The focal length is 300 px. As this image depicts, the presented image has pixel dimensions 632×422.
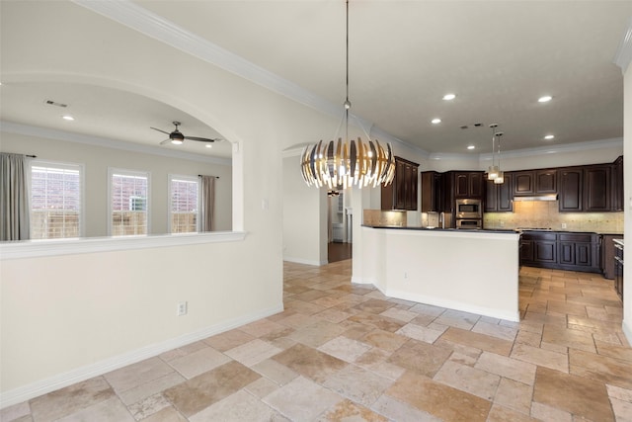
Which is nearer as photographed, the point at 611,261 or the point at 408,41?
the point at 408,41

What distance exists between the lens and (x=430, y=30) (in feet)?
9.33

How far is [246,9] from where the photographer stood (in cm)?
259

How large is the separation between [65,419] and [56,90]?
420 cm

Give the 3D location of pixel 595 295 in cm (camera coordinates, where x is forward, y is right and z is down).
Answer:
(488, 457, 137)

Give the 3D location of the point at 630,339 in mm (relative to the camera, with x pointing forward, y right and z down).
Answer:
(3049, 3212, 1311)

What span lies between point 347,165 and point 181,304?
219 centimetres

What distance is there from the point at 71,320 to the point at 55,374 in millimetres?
395

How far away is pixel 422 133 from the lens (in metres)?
6.44

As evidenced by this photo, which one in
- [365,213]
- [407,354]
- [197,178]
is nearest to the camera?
[407,354]

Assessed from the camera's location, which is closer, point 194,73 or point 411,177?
point 194,73

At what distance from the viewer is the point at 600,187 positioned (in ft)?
22.3

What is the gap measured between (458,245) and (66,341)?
4393 millimetres

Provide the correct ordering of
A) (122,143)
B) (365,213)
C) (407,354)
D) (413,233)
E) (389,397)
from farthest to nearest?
(122,143) > (365,213) > (413,233) > (407,354) > (389,397)

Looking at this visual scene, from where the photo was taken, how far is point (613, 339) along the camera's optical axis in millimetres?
3180

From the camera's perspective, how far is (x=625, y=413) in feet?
6.57

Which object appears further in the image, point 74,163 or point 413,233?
point 74,163

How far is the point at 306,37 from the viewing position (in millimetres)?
2977

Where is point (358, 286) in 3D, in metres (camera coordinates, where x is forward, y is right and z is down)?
(5.46, 0.79, 1.37)

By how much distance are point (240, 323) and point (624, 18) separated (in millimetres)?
4815

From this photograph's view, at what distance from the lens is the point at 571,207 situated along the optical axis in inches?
282

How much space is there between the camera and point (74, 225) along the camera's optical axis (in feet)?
21.2

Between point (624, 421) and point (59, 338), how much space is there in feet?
13.2
